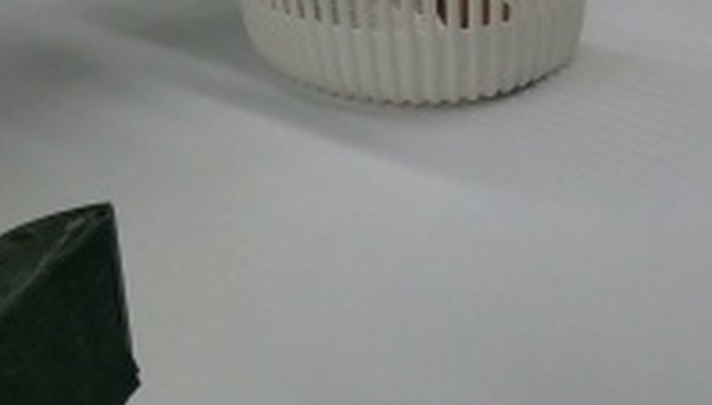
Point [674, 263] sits 20.7 centimeters from the camera.
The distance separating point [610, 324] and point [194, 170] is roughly 15.0 centimeters.
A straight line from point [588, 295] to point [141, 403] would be 11.4 centimeters long.
